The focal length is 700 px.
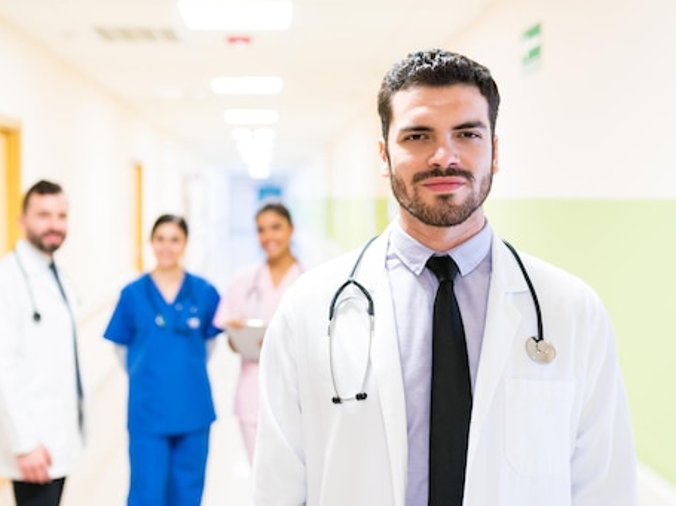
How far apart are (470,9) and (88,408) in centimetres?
261

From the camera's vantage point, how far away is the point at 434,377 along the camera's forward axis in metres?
1.19

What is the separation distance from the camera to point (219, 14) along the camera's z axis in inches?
140

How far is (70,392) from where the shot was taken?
2351 mm

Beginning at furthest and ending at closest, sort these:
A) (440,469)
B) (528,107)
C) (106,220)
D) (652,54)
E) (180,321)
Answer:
1. (106,220)
2. (528,107)
3. (180,321)
4. (652,54)
5. (440,469)

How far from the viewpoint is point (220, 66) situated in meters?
4.87

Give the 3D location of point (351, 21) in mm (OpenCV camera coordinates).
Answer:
(70, -1235, 3724)

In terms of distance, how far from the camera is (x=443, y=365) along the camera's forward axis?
1.19m

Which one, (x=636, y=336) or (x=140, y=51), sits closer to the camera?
(x=636, y=336)

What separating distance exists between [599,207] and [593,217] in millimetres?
54

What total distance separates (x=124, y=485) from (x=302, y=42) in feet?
8.74

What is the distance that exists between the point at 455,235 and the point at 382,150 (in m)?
0.20

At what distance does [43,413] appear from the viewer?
2234 millimetres

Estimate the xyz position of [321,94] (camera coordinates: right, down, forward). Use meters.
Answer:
(-0.15, -1.41, 6.18)

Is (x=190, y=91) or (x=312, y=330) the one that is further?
(x=190, y=91)

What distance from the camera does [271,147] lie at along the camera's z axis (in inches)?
463

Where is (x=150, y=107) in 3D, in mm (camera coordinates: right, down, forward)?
(-1927, -1499, 7129)

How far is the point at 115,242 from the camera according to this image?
20.8 ft

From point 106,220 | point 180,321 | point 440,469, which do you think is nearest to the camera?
point 440,469

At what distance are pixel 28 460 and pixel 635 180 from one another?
2.05 metres

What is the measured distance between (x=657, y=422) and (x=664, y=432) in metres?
0.04

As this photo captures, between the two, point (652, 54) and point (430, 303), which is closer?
point (430, 303)

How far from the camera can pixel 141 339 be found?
2.64 m
